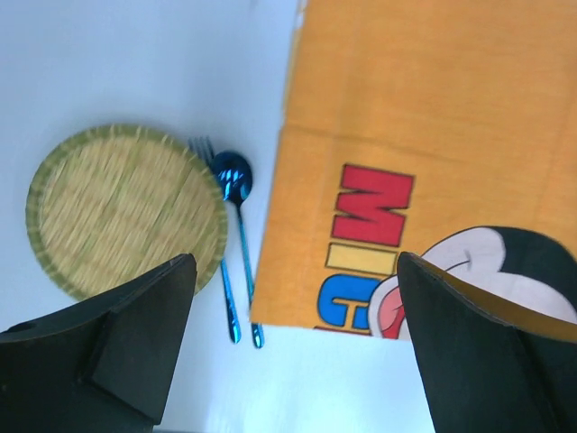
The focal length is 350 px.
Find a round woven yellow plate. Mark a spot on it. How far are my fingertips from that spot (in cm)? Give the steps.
Where the fingertips would meet: pixel (295, 262), depth ~ 14.9 cm
Round woven yellow plate: pixel (122, 209), depth ~ 32.9 cm
Ahead = object depth - fingertip depth = 32.9 - 14.9 = 18.0 cm
Right of the fingertips ~ -16.2 cm
Down from the fingertips ~ -2.6 cm
Straight-line distance = sqrt(ahead**2 + right**2 + down**2) = sqrt(18.0**2 + (-16.2)**2 + (-2.6)**2) = 24.4 cm
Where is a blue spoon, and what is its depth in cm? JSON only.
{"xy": [233, 178], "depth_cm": 31.8}
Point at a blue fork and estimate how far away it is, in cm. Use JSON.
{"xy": [232, 314], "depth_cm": 36.5}
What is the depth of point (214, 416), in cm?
39.0
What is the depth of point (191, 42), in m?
0.32
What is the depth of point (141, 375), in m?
0.10
